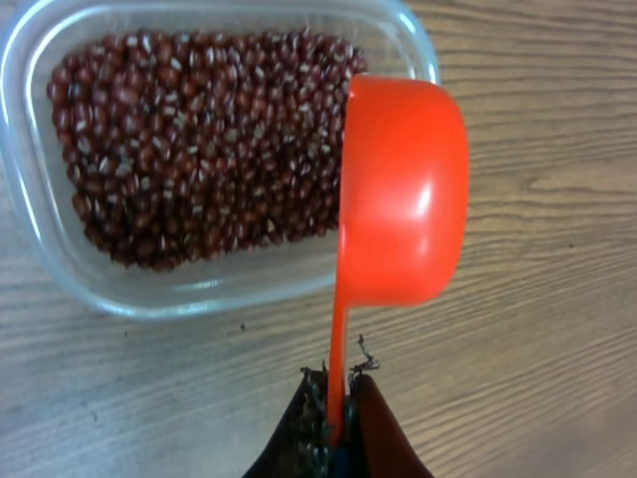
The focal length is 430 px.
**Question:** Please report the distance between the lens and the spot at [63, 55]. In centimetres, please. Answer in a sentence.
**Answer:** Measured from the camera, the spot at [63, 55] is 14 cm away.

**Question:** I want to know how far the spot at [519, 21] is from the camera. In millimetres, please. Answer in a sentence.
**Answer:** Measured from the camera, the spot at [519, 21] is 277 mm away.

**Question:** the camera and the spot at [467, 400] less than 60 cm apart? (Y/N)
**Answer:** Y.

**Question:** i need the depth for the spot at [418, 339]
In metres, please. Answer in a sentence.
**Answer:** Measured from the camera, the spot at [418, 339] is 0.30 m away.

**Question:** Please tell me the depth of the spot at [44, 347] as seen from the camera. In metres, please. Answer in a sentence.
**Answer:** The z-distance from the camera to the spot at [44, 347] is 0.21 m.

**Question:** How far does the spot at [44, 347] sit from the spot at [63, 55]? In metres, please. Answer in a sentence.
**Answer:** A straight line from the spot at [63, 55] to the spot at [44, 347] would be 0.14 m long.

